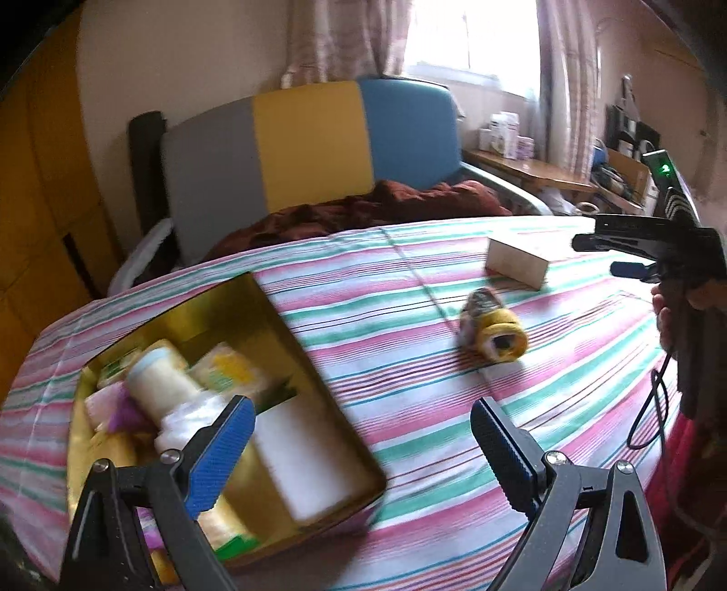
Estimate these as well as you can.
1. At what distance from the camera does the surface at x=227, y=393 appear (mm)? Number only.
217
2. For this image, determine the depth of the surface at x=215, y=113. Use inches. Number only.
26.5
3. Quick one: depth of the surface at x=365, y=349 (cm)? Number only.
27.4
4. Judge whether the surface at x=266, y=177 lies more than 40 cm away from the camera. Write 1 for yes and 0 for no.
1
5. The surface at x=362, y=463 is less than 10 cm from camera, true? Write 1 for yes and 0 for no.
0
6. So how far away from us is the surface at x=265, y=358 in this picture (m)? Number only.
0.274
